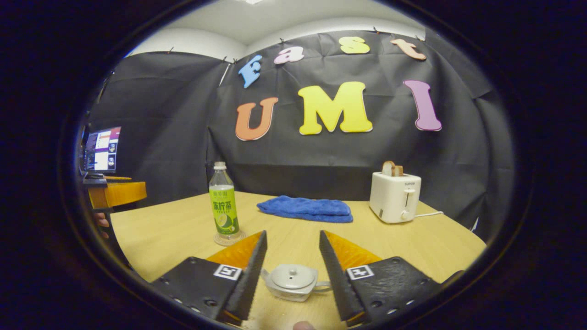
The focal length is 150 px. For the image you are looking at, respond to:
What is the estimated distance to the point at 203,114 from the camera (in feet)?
3.021

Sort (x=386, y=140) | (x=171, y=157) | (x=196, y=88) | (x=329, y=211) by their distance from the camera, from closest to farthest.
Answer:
(x=329, y=211), (x=386, y=140), (x=171, y=157), (x=196, y=88)

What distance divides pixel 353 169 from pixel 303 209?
1.002 ft

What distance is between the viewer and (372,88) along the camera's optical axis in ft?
1.818

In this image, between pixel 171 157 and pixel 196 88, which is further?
pixel 196 88

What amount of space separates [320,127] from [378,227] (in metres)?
0.560

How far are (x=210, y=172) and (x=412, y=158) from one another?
4.169 ft

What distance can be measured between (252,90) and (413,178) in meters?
1.084

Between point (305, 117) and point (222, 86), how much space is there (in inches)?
36.09

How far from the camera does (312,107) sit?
0.706 m

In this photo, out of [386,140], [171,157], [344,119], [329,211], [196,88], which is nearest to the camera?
[329,211]

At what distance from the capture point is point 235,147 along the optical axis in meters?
0.908

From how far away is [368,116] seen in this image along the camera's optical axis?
582 millimetres

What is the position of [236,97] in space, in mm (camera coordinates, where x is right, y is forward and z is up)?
(-446, 934, 616)

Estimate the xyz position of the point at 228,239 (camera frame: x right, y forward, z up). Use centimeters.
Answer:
(-16.8, 30.5, -20.2)

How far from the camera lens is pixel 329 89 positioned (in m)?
0.659

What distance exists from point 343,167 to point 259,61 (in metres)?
1.145

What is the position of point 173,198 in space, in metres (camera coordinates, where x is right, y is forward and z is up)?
(-0.808, 0.708, -0.222)

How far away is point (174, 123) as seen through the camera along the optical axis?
0.694m

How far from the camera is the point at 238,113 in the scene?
914mm

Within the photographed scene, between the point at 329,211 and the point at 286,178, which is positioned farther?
the point at 286,178

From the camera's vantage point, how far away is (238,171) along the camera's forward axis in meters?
0.901
